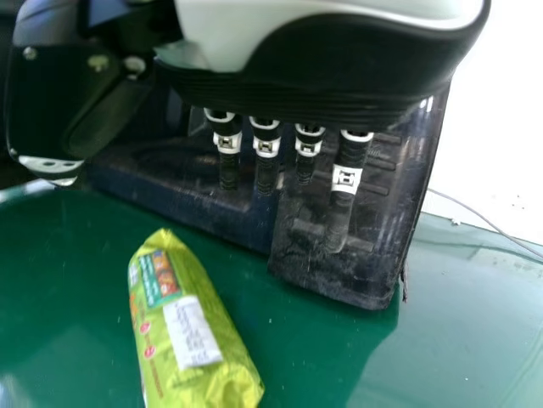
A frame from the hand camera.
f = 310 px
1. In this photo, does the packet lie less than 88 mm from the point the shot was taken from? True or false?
False.
